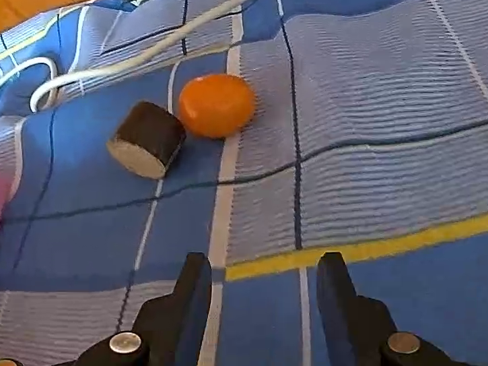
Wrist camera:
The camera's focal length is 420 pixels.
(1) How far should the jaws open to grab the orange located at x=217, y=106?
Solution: Around 0.040 m
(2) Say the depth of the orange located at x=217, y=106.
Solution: Around 0.204 m
